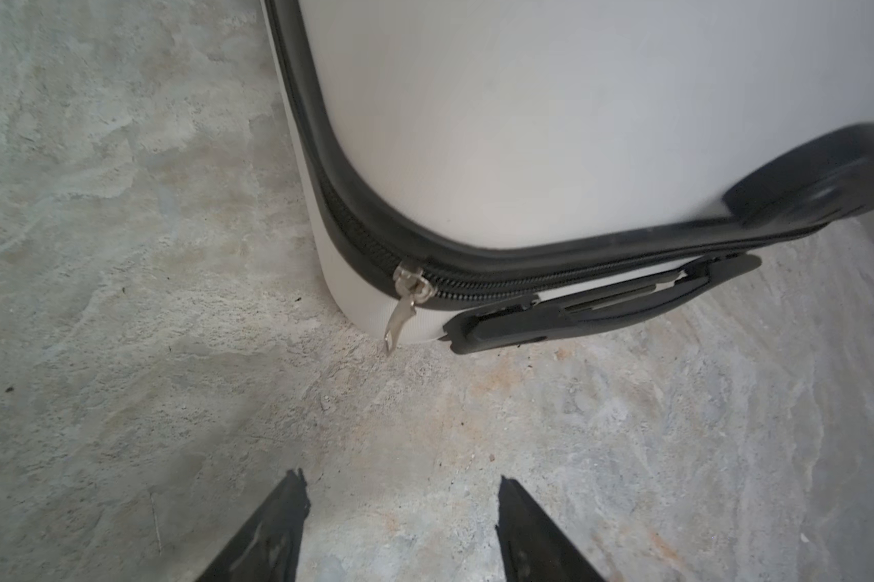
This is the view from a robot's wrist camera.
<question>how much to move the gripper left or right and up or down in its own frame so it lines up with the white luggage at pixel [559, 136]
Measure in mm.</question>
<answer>Right 32 millimeters, up 83 millimeters.</answer>
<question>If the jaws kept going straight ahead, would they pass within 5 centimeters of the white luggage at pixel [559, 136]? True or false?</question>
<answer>False.</answer>
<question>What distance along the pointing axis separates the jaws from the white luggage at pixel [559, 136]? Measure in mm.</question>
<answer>Around 12 millimeters.</answer>
